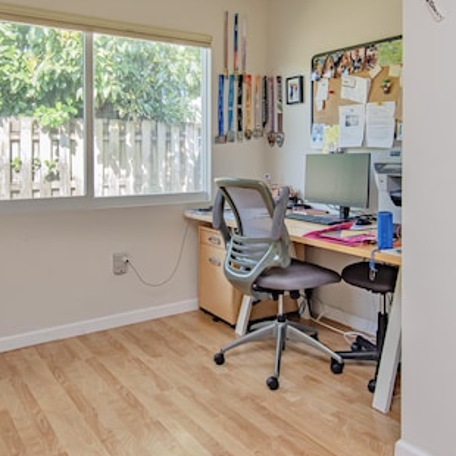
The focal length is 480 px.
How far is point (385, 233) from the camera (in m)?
2.162
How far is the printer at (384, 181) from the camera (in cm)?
252.9
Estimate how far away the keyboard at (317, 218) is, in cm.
287.7
